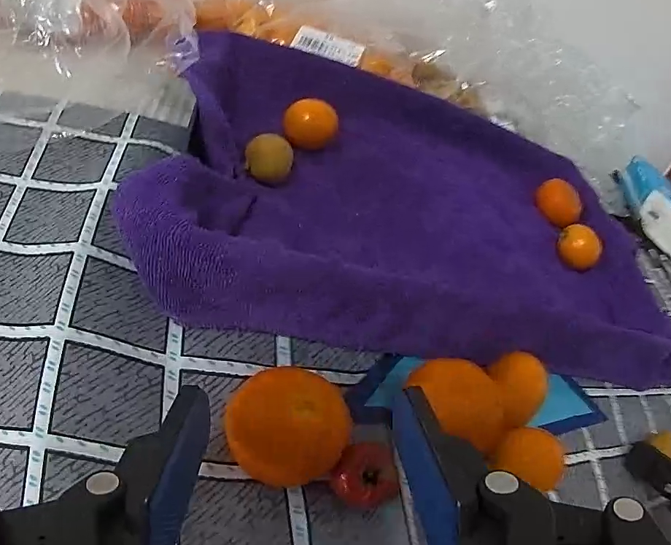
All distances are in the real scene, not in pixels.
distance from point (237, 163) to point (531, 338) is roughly 165 millimeters
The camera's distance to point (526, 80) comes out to 404 millimeters.
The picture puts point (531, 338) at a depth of 198 millimeters.
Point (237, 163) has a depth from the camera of 212 millimeters.
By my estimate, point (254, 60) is 273 millimeters from the camera.
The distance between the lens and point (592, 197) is 353 millimeters.
